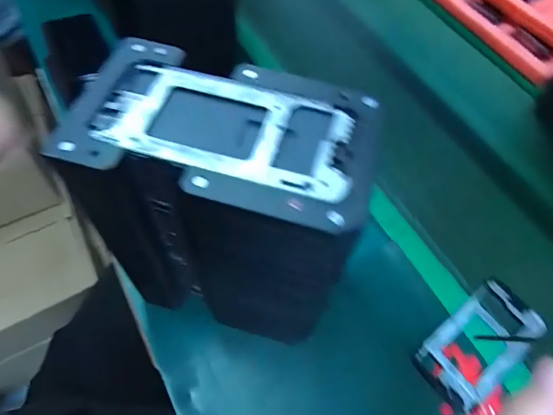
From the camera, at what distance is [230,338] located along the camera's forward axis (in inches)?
19.50

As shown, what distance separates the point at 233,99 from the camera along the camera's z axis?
0.866 ft

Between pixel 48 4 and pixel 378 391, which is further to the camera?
pixel 48 4

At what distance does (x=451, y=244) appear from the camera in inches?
19.96

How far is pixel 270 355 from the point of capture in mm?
504

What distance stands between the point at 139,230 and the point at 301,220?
6.42 inches

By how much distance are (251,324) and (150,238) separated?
146 millimetres

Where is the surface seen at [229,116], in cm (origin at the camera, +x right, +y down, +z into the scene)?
(-3.0, -5.8, 25.7)

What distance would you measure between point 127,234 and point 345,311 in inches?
11.78

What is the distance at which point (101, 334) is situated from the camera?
608mm

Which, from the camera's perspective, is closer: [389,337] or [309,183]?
[309,183]

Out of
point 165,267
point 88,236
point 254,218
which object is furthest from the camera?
point 88,236

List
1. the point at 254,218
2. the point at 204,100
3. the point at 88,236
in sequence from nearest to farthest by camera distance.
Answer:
the point at 254,218, the point at 204,100, the point at 88,236

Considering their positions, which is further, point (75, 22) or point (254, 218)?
point (75, 22)

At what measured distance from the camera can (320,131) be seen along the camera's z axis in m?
0.255

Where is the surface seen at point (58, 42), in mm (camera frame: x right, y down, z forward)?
(-354, -268, 652)

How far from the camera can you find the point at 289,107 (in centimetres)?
26.3

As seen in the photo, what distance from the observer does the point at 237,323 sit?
0.424m

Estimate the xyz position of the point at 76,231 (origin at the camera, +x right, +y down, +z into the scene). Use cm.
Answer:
(-41.1, 4.8, 82.7)

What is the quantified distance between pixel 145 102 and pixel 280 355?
36.8 centimetres

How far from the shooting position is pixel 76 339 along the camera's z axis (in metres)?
0.600

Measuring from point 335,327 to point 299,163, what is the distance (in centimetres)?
33.0

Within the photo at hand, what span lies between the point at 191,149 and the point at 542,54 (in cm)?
72.2
